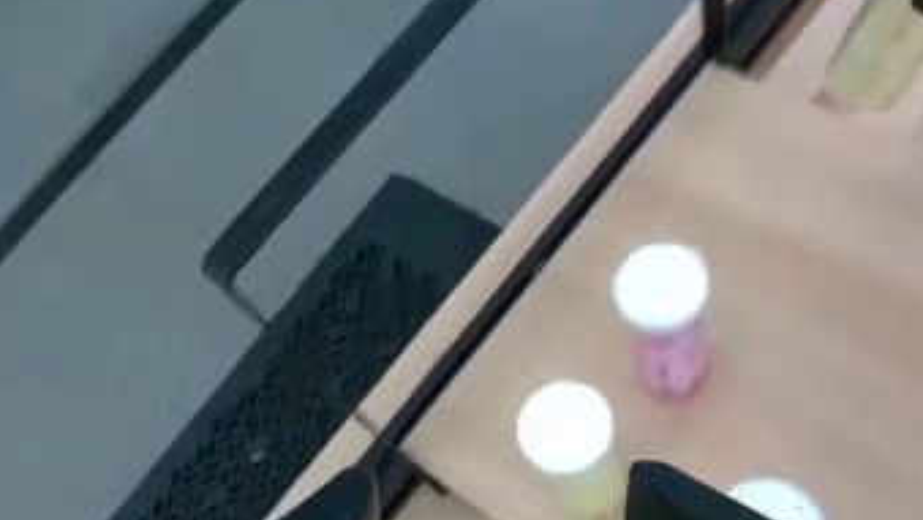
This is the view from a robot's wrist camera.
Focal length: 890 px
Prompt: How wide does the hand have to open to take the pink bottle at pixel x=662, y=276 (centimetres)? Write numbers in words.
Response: Two centimetres

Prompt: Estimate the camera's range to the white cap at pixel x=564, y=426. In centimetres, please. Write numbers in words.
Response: Twenty-four centimetres

